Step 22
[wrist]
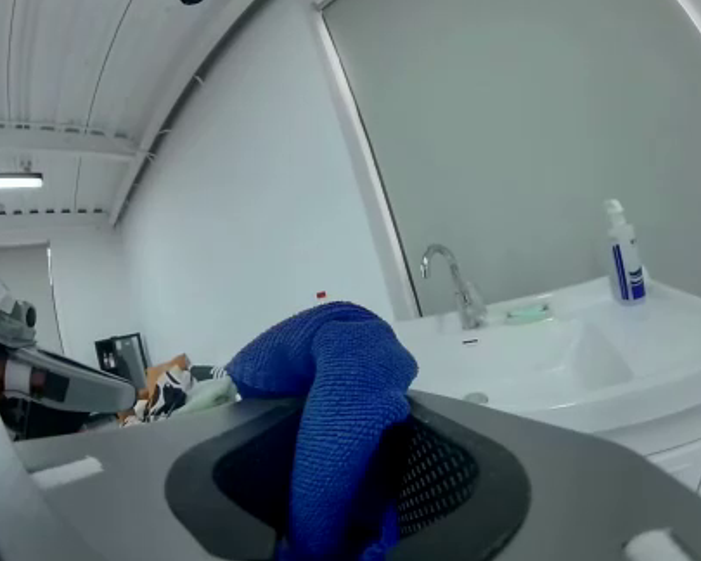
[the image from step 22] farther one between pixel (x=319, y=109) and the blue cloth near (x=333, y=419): pixel (x=319, y=109)
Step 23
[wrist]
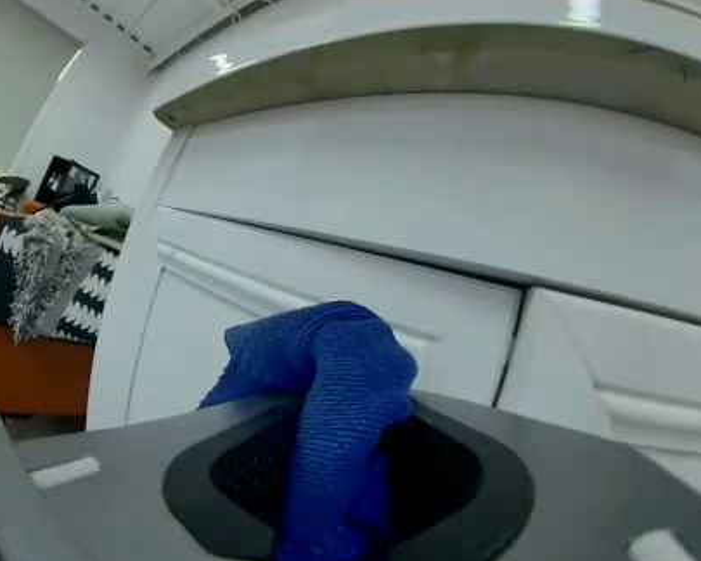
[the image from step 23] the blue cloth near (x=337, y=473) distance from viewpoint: 7.1 centimetres
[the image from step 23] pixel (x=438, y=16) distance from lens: 7.9 centimetres
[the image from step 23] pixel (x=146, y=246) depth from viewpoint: 20.0 centimetres
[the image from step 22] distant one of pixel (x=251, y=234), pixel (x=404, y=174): pixel (x=251, y=234)
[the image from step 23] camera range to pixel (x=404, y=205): 11.2 centimetres
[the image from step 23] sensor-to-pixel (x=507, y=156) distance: 9.6 centimetres
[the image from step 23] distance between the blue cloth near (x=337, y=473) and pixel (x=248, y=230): 13.0 centimetres
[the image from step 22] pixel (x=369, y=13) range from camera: 90.1 centimetres
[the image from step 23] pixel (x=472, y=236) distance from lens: 9.8 centimetres
